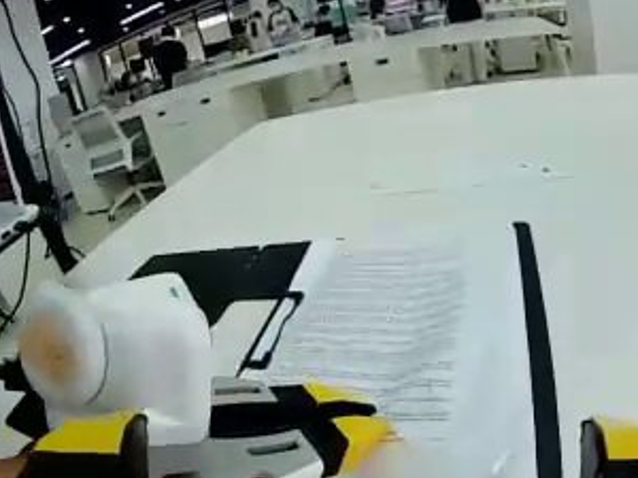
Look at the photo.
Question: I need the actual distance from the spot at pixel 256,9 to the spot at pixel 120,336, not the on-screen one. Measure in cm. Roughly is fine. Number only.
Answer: 621

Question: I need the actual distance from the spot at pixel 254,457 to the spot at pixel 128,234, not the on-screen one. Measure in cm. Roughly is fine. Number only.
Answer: 63

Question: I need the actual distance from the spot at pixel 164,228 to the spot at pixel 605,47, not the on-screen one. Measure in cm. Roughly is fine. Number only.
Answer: 264

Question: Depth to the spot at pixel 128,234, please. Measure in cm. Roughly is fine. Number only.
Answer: 73

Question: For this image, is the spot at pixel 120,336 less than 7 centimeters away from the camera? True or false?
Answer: False.

